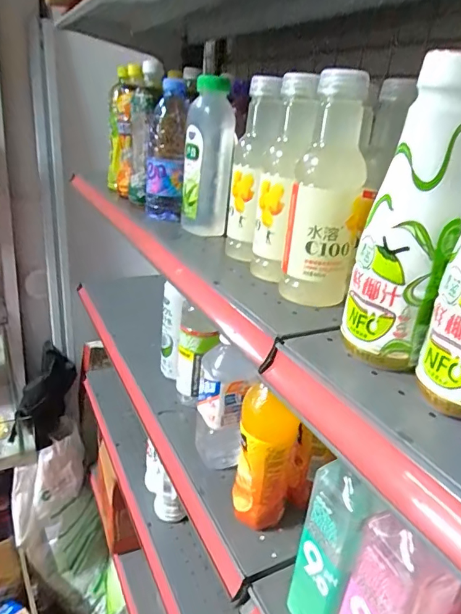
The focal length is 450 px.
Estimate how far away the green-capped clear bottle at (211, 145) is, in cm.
61.2
